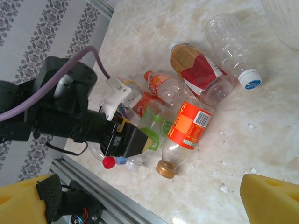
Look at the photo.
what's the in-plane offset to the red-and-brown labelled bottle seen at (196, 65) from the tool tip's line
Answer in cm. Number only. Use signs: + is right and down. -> +8.8, -0.5
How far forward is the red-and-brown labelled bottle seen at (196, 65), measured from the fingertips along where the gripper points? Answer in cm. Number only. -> 28.0
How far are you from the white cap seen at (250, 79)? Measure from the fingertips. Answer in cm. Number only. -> 27.0
